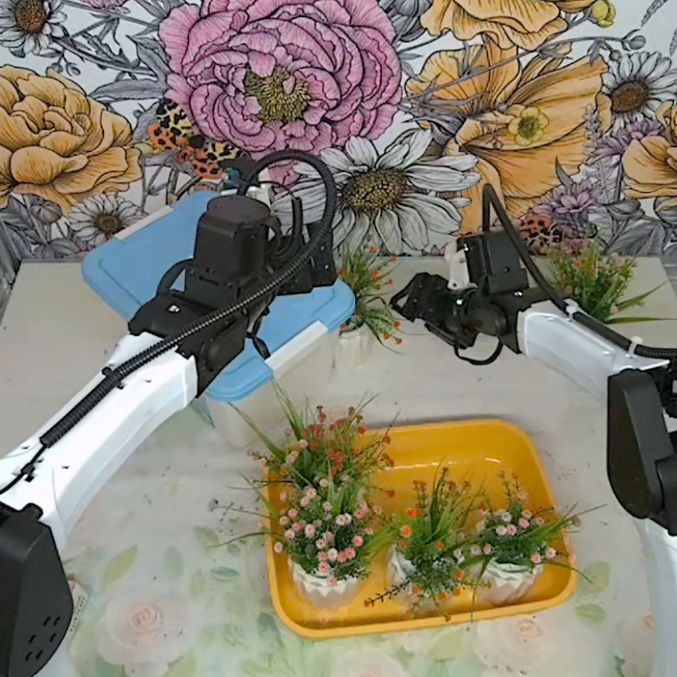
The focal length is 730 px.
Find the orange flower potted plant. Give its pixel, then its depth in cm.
(435, 550), 75.9 cm
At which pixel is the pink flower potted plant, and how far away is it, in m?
(515, 544), 0.770 m
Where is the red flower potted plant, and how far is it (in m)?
(349, 441), 0.878 m
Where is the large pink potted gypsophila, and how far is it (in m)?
(325, 524), 0.783 m
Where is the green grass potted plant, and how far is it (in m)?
(610, 286), 0.994 m
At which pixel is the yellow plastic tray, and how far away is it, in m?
(486, 457), 0.975 m
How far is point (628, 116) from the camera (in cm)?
107.0
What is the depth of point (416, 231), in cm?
124.3
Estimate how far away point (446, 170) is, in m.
1.15
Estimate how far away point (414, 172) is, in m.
1.15
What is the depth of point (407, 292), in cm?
101.0
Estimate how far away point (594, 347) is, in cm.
68.3
